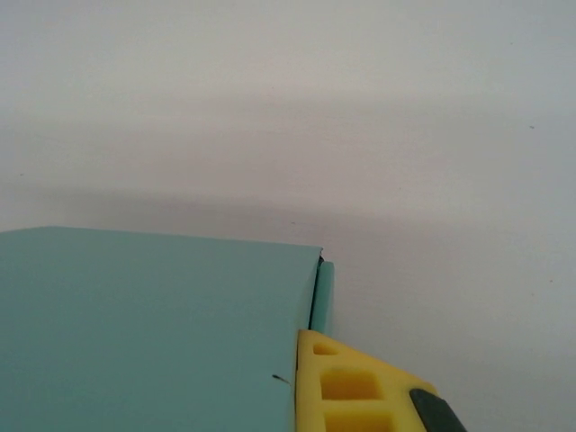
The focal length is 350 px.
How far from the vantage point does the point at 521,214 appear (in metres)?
0.183

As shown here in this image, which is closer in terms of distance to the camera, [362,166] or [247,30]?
[362,166]

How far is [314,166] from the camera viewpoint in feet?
0.711

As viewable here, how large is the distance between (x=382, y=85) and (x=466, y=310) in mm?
158

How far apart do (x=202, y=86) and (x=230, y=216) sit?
0.397ft

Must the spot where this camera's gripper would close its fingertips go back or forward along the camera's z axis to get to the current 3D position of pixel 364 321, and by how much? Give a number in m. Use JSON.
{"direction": "forward", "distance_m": 0.074}

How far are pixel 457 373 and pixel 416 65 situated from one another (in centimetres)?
20.3

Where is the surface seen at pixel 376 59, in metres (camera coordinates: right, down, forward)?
(0.064, -0.115, 0.258)

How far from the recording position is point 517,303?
162mm

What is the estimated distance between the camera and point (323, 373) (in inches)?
2.77

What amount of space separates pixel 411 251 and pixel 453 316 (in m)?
0.036

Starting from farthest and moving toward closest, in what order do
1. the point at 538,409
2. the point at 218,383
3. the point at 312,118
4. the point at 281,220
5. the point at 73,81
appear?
the point at 73,81
the point at 312,118
the point at 281,220
the point at 538,409
the point at 218,383

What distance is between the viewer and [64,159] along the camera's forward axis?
0.249 meters

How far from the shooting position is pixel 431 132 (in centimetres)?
21.8

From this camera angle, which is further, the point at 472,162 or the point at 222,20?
the point at 222,20

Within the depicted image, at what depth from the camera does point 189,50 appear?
294mm

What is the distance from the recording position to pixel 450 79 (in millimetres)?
238

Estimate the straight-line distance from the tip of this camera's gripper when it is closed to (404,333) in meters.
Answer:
0.088

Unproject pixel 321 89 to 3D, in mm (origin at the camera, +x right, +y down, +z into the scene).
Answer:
(23, -90, 250)

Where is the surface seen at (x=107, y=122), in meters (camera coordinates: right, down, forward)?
(-0.137, -0.070, 0.262)

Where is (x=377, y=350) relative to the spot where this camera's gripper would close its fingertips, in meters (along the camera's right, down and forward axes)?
(0.039, 0.026, 0.067)

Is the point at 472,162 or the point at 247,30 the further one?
the point at 247,30

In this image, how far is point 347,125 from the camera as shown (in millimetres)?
230

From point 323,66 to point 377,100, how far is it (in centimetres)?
5.4

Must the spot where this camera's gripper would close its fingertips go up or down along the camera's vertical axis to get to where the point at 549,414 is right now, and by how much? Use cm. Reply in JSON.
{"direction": "down", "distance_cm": 4.4}

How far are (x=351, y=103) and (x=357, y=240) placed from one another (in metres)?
0.104

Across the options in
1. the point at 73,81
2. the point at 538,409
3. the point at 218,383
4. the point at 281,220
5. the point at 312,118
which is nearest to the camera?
the point at 218,383
